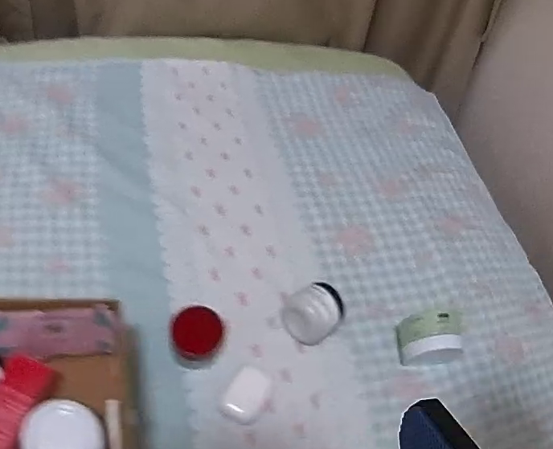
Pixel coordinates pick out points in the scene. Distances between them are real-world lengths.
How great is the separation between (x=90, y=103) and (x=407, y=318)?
1.670ft

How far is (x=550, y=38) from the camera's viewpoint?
74.9 cm

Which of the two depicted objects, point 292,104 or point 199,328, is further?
point 292,104

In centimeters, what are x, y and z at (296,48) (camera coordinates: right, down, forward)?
(4.3, -32.1, 87.2)

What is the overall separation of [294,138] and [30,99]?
38.7 centimetres

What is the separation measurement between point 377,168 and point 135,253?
1.192ft

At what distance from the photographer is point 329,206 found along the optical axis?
0.634 metres

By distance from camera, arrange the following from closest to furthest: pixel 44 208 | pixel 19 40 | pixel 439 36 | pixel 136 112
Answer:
1. pixel 44 208
2. pixel 136 112
3. pixel 19 40
4. pixel 439 36

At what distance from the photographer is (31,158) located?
1.895 feet

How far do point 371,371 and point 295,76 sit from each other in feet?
1.621

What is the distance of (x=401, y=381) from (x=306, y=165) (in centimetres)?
31.2

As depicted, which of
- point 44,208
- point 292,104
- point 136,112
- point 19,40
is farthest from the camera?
point 19,40

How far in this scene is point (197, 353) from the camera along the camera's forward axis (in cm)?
44.1

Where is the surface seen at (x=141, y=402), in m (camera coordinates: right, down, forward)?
(-0.124, 0.167, 0.431)

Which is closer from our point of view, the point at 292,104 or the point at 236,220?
the point at 236,220

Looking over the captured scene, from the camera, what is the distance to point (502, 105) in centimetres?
88.7

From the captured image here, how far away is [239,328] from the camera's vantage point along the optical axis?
1.652ft

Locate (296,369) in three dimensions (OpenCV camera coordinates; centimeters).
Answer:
(2.3, 14.5, 49.0)

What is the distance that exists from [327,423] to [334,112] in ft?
1.561

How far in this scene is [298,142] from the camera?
69.7 cm

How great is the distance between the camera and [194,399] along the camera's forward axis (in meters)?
0.446

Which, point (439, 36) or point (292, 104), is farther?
point (439, 36)

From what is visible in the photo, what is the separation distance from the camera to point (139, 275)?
51.5 centimetres
